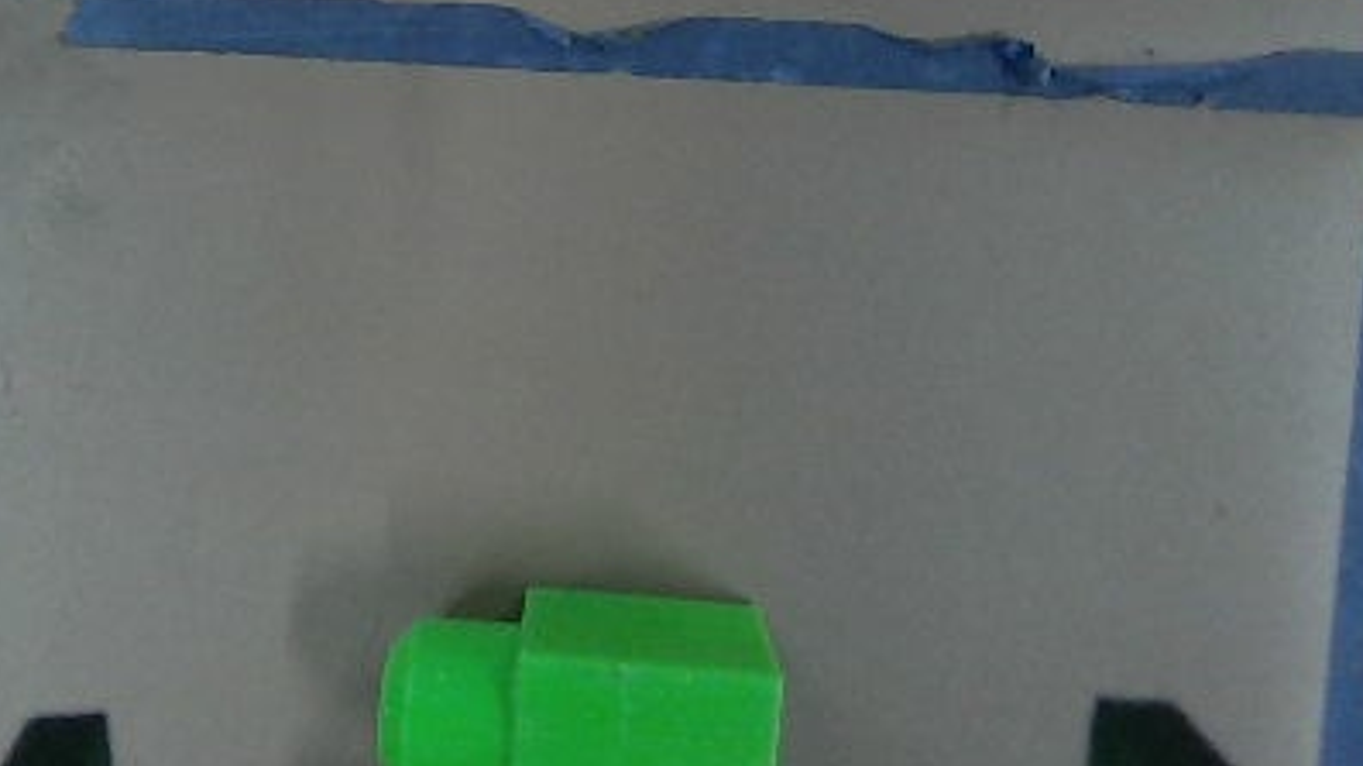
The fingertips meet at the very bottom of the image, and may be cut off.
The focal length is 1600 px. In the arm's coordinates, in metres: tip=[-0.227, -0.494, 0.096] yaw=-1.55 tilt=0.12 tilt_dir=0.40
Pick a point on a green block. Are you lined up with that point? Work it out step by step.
Green block: pixel (599, 733)
Spot straight below the gripper: (578, 523)
Gap right in the picture ~ 0.002 m
Gap up in the picture ~ -0.023 m
Picture right, in the arm's axes = (cos(yaw), sin(yaw)) = (cos(-1.55), sin(-1.55)) = (0.021, -1.000)
Picture up, in the arm's axes = (-sin(yaw), cos(yaw)) = (1.000, 0.021)
Move = gap right * picture right + gap up * picture up = 0.002 * (0.021, -1.000) + (-0.023) * (1.000, 0.021) = (-0.023, -0.002) m
Target = tip + move = (-0.227, -0.494) + (-0.023, -0.002) = (-0.250, -0.496) m
Distance to move = sqrt((-0.023)**2 + (-0.002)**2) = 0.023 m
Lined up (within 0.02 m)? 0.023 >= 0.02, so no
